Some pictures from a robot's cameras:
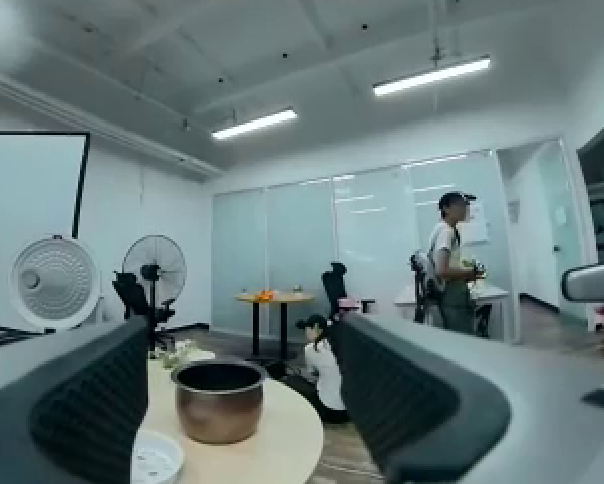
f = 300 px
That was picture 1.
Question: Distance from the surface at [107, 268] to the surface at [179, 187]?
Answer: 1.81 m

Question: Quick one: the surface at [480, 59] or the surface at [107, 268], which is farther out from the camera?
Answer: The surface at [107, 268]

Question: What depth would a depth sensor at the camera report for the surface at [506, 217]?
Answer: 3.47 m

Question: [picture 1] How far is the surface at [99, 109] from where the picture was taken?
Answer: 3.08 m

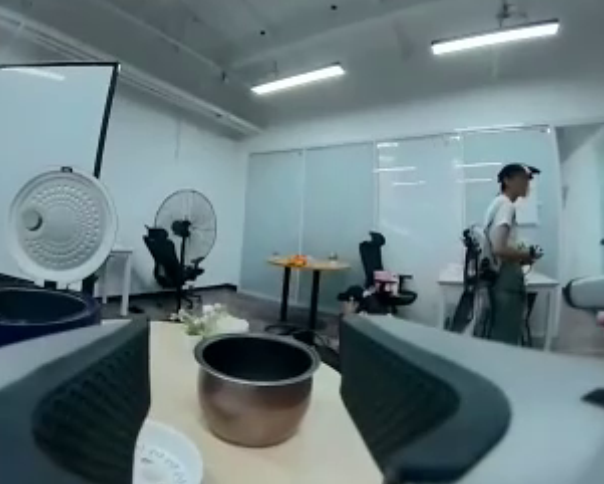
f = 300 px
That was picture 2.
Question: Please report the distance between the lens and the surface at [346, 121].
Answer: 4.18 m

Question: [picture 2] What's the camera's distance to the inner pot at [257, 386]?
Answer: 0.46 m

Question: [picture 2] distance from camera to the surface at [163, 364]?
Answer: 0.74 m

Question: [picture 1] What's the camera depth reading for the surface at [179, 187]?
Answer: 4.61 m

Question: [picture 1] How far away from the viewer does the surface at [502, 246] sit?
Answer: 3.47 m

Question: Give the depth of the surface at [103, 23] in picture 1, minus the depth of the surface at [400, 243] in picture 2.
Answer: -1.55 m

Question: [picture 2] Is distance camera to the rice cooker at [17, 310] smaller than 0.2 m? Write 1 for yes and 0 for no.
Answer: 0

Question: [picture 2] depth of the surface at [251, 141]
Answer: 4.99 m

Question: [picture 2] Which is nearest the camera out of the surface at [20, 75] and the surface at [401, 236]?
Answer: The surface at [20, 75]

